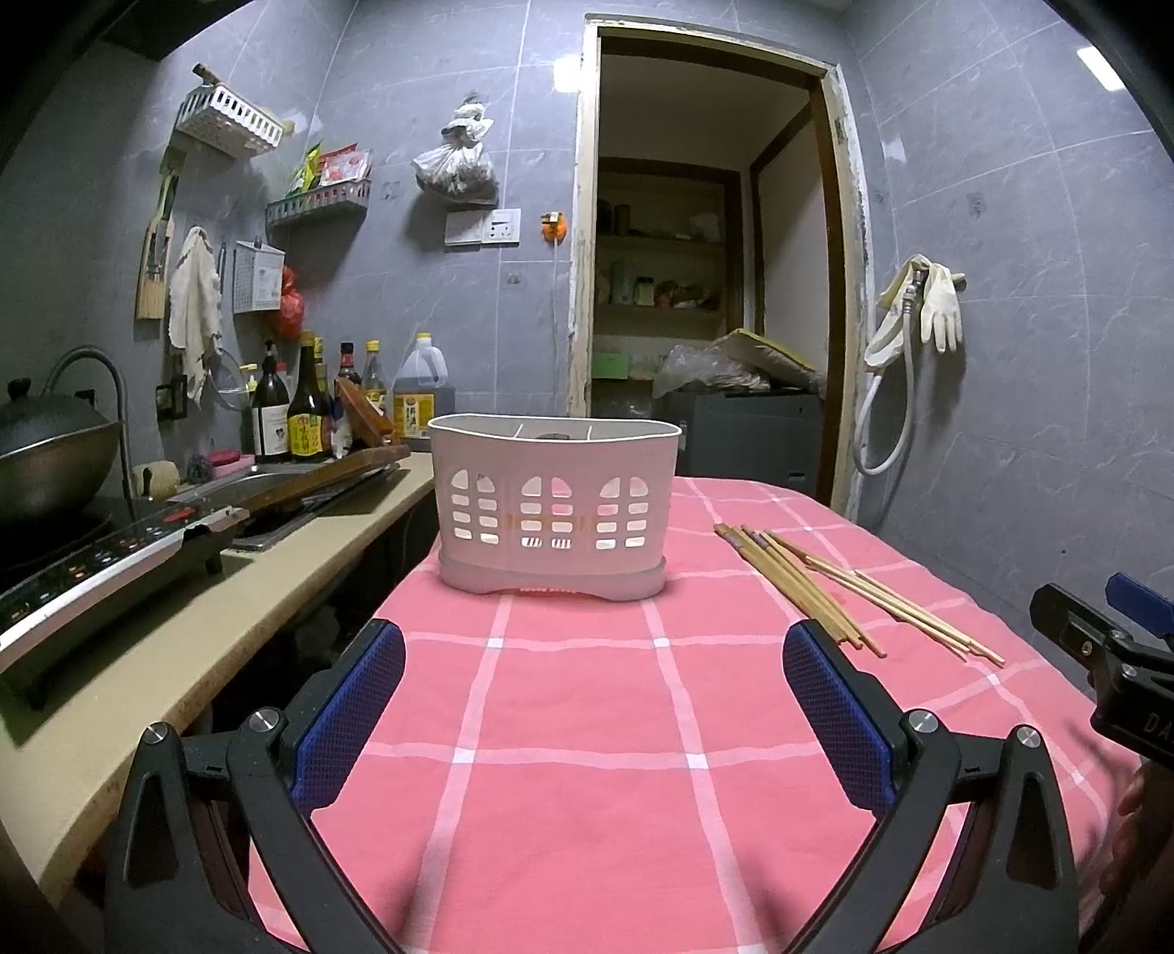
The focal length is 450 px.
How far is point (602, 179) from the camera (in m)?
1.947
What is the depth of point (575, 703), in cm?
21.9
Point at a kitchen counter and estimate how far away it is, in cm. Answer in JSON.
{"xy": [243, 588], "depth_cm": 29.1}
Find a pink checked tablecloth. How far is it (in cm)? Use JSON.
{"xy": [573, 705], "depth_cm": 21.7}
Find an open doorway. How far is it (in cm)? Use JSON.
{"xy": [705, 294], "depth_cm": 213.4}
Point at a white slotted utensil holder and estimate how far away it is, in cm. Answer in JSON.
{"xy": [555, 507], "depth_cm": 31.5}
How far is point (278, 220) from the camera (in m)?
0.732
